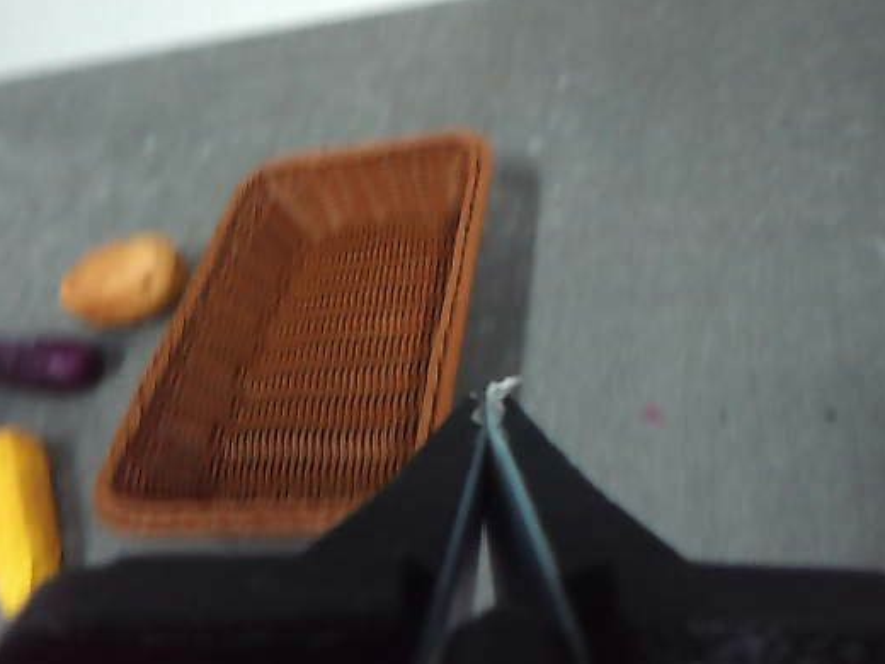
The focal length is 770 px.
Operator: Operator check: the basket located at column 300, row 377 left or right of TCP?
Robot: Left, that's it.
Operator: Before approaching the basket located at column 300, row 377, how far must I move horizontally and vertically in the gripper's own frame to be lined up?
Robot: Shift 12.6 cm left and 17.5 cm down.
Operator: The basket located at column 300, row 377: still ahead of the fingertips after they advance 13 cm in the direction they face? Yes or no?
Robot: yes
